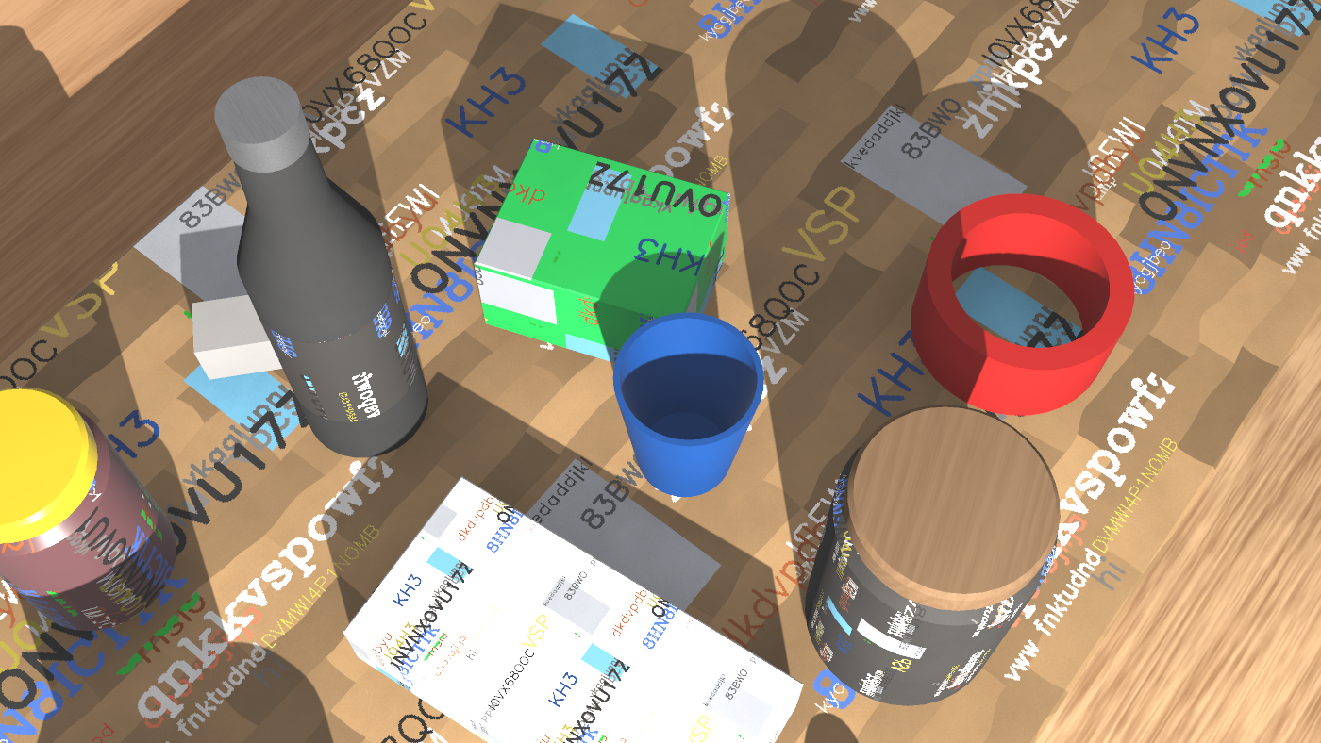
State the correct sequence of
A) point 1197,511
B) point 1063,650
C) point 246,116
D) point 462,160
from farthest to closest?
point 1197,511 → point 462,160 → point 1063,650 → point 246,116

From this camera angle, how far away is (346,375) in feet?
2.077

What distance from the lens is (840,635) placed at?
61.2 centimetres

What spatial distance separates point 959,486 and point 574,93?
1.198ft

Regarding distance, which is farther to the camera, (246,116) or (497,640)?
(497,640)

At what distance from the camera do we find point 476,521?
0.650 meters

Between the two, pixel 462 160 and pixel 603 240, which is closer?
pixel 603 240

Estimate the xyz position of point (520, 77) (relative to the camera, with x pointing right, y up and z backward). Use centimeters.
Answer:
(-7.9, 16.5, -81.7)

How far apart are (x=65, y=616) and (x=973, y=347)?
1.402ft

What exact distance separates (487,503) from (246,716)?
5.58 inches

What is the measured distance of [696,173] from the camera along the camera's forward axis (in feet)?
2.582

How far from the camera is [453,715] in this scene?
635 millimetres

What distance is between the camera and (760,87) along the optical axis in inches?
32.09

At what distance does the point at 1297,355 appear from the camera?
4.949 feet

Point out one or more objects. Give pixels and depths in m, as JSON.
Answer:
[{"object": "block", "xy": [231, 338], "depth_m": 0.705}, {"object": "cup", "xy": [687, 399], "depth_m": 0.706}]

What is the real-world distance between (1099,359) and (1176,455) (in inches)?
2.64

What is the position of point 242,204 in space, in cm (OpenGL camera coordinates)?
(-22.2, 8.9, -77.5)

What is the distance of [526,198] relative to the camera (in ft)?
2.321
